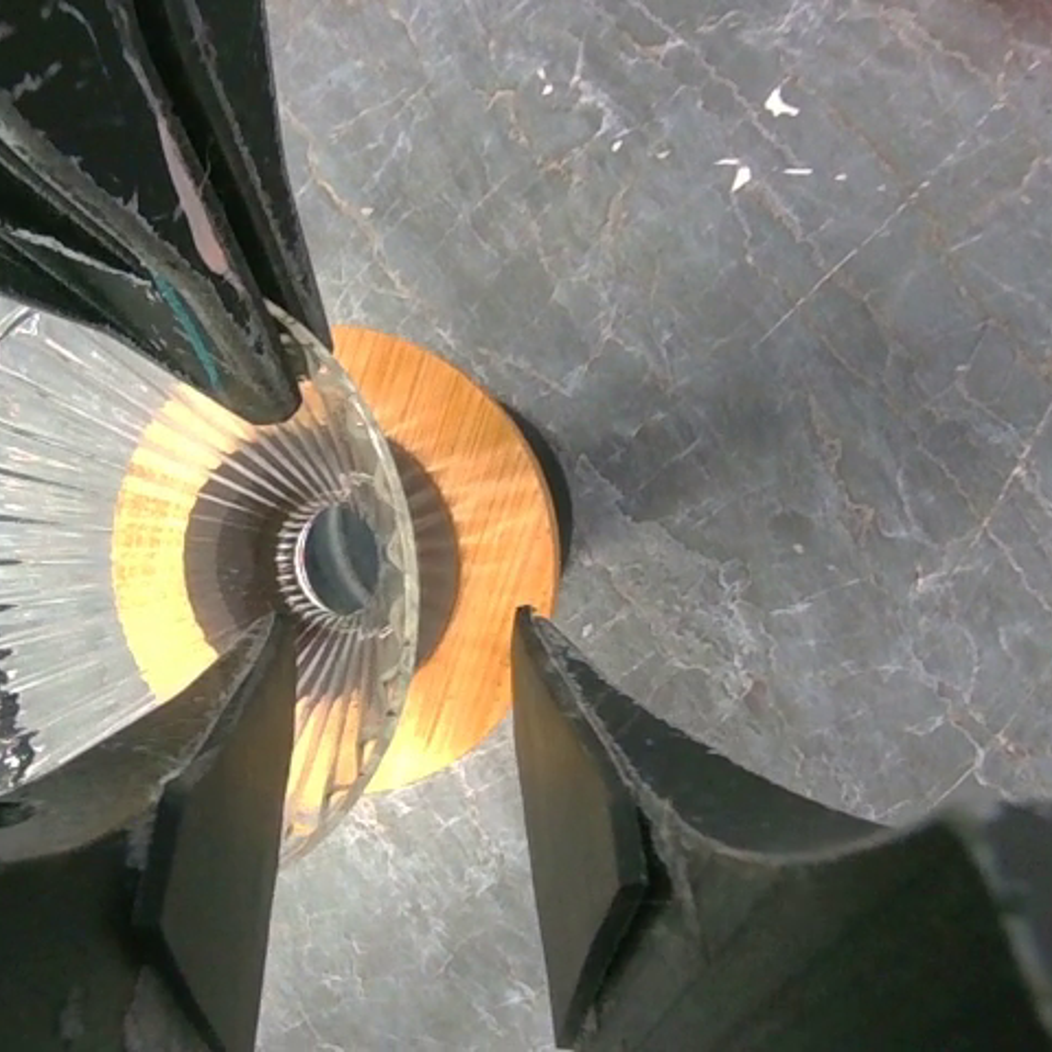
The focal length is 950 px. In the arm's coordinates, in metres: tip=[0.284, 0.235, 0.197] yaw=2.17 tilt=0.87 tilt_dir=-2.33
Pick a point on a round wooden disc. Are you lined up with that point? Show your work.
Round wooden disc: pixel (474, 481)
Going straight down, the gripper lands at: (461, 602)
Error right in the picture ≈ 0.002 m
Error up in the picture ≈ 0.025 m
Picture right, in the arm's axes = (cos(yaw), sin(yaw)) = (cos(2.17), sin(2.17)) = (-0.564, 0.826)
Picture up, in the arm's axes = (-sin(yaw), cos(yaw)) = (-0.826, -0.564)
Move = error right × picture right + error up × picture up = 0.002 × (-0.564, 0.826) + 0.025 × (-0.826, -0.564) = (-0.022, -0.012) m
Target = tip + move = (0.284, 0.235) + (-0.022, -0.012) = (0.262, 0.223) m
Distance to move = √((-0.022)² + (-0.012)²) = 0.025 m
Lined up (within 0.02 m)? 0.025 ≥ 0.02, so no
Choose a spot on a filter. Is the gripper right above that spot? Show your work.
Filter: pixel (126, 520)
Going straight down, the gripper lands at: (461, 602)
Error right in the picture ≈ -0.071 m
Error up in the picture ≈ 0.016 m
Picture right, in the arm's axes = (cos(yaw), sin(yaw)) = (cos(2.17), sin(2.17)) = (-0.564, 0.826)
Picture up, in the arm's axes = (-sin(yaw), cos(yaw)) = (-0.826, -0.564)
Move = error right × picture right + error up × picture up = -0.071 × (-0.564, 0.826) + 0.016 × (-0.826, -0.564) = (0.027, -0.068) m
Target = tip + move = (0.284, 0.235) + (0.027, -0.068) = (0.311, 0.167) m
Distance to move = √(0.027² + (-0.068)²) = 0.073 m
Lined up (within 0.02 m)? 0.073 ≥ 0.02, so no
